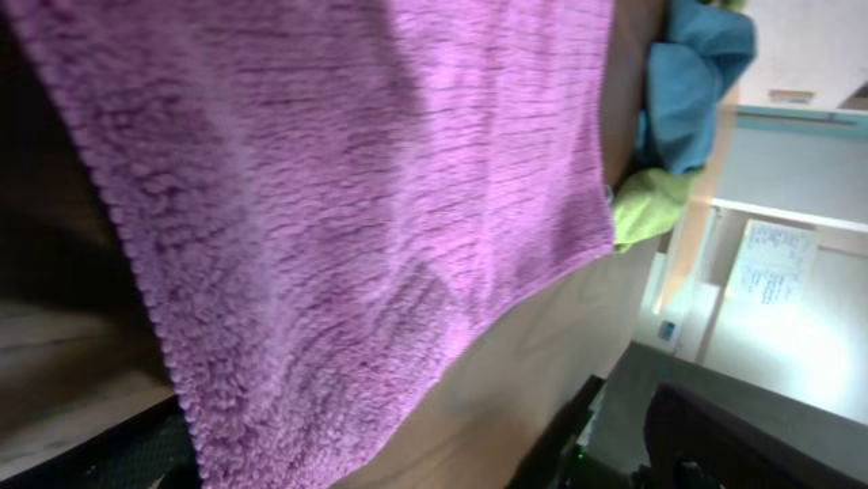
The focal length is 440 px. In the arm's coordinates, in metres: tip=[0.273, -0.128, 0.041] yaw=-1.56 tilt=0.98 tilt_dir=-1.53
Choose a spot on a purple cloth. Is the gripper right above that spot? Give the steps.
Purple cloth: at (339, 148)
Where the gripper would land: (288, 328)
Gap right in the picture ≈ 0.028 m
Gap up in the picture ≈ 0.043 m
Picture right, in the arm's axes = (cos(yaw), sin(yaw)) = (cos(-1.56), sin(-1.56)) = (0.011, -1.000)
Picture up, in the arm's axes = (-sin(yaw), cos(yaw)) = (1.000, 0.011)
Move = gap right · picture right + gap up · picture up = 0.028 · (0.011, -1.000) + 0.043 · (1.000, 0.011) = (0.043, -0.028) m
Target = tip + move = (0.273, -0.128) + (0.043, -0.028) = (0.316, -0.156) m
Length of the move = √(0.043² + (-0.028)²) = 0.051 m
Lined up (within 0.02 m)? 0.051 ≥ 0.02, so no
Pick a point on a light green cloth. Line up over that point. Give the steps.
Light green cloth: at (653, 194)
Where the gripper would land: (288, 328)
Gap right in the picture ≈ 0.396 m
Gap up in the picture ≈ -0.062 m, after correcting for the viewing angle (in raw pixels, the point is above the landing spot)
Picture right, in the arm's axes = (cos(yaw), sin(yaw)) = (cos(-1.56), sin(-1.56)) = (0.011, -1.000)
Picture up, in the arm's axes = (-sin(yaw), cos(yaw)) = (1.000, 0.011)
Move = gap right · picture right + gap up · picture up = 0.396 · (0.011, -1.000) + (-0.062) · (1.000, 0.011) = (-0.058, -0.397) m
Target = tip + move = (0.273, -0.128) + (-0.058, -0.397) = (0.215, -0.525) m
Length of the move = √((-0.058)² + (-0.397)²) = 0.401 m
Lined up before moving (within 0.02 m)? 0.401 ≥ 0.02, so no
